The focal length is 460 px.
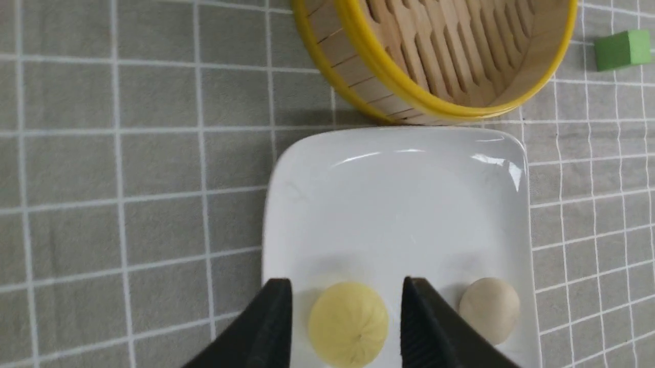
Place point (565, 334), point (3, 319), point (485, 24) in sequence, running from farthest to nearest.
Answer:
point (565, 334) > point (485, 24) > point (3, 319)

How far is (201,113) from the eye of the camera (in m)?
0.299

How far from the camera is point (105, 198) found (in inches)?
10.77

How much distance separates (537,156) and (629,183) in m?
0.144

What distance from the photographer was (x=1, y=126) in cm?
25.1

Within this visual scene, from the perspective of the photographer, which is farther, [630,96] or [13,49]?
[630,96]

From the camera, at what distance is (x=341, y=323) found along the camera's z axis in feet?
0.970

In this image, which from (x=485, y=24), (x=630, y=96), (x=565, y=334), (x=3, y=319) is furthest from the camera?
(x=630, y=96)

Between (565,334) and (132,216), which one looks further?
(565,334)

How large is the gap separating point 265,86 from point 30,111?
139mm

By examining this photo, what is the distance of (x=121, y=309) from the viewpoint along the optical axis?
277 millimetres

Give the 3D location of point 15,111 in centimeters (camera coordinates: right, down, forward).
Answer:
(-17.3, -4.3, 25.4)

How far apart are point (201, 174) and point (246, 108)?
5.4cm

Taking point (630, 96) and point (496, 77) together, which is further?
point (630, 96)

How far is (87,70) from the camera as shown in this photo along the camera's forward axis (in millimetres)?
270

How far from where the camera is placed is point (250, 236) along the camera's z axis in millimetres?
312

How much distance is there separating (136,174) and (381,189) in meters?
0.172

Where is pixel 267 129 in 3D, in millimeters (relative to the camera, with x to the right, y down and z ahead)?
(-43, -42, 319)

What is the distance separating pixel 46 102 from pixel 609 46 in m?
0.494

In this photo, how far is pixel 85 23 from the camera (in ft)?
0.886

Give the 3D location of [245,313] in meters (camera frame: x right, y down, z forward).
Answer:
(-0.017, 0.025, 0.092)

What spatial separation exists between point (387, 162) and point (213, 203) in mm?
133

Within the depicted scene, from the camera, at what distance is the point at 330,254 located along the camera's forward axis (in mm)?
332
